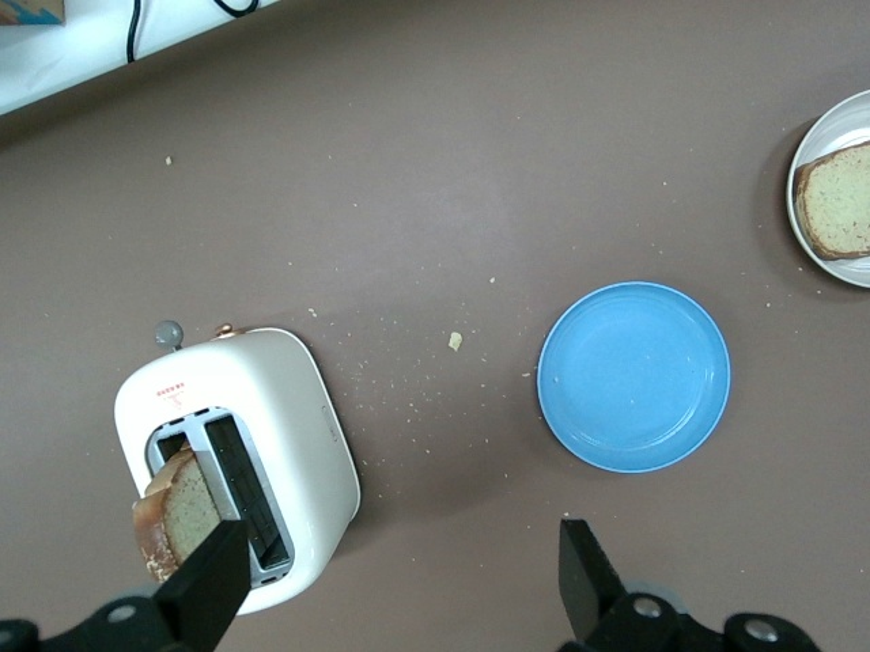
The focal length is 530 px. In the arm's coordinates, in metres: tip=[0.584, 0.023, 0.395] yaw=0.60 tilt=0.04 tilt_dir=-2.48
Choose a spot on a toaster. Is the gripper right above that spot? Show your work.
Toaster: at (239, 397)
Going straight down, the gripper lands at: (447, 355)
Error right in the image ≈ -0.157 m
Error up in the image ≈ -0.008 m
Image right, in the arm's axes = (cos(yaw), sin(yaw)) = (cos(0.60), sin(0.60)) = (0.825, 0.565)
Image up, in the arm's axes = (-sin(yaw), cos(yaw)) = (-0.565, 0.825)
Move = error right * image right + error up * image up = -0.157 * (0.825, 0.565) + (-0.008) * (-0.565, 0.825) = (-0.125, -0.095) m
Goal = tip + move = (0.584, 0.023) + (-0.125, -0.095) = (0.459, -0.072) m
Length of the move = sqrt((-0.125)^2 + (-0.095)^2) = 0.157 m
Lined up (within 0.02 m)? 0.157 >= 0.02, so no
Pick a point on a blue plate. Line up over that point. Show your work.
Blue plate: at (632, 367)
Going straight down, the gripper lands at: (447, 355)
Error right in the image ≈ 0.196 m
Error up in the image ≈ -0.016 m
Image right, in the arm's axes = (cos(yaw), sin(yaw)) = (cos(0.60), sin(0.60)) = (0.825, 0.565)
Image up, in the arm's axes = (-sin(yaw), cos(yaw)) = (-0.565, 0.825)
Move = error right * image right + error up * image up = 0.196 * (0.825, 0.565) + (-0.016) * (-0.565, 0.825) = (0.171, 0.098) m
Goal = tip + move = (0.584, 0.023) + (0.171, 0.098) = (0.755, 0.121) m
Length of the move = sqrt(0.171^2 + 0.098^2) = 0.197 m
Already lined up (within 0.02 m)? 0.197 >= 0.02, so no
